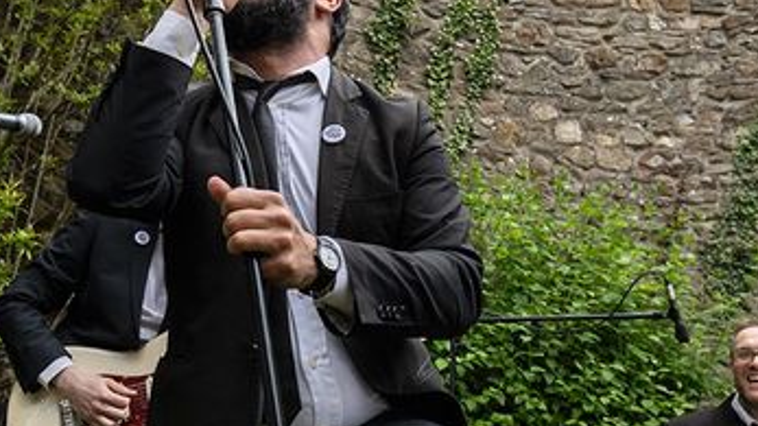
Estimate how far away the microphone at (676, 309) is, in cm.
394.7
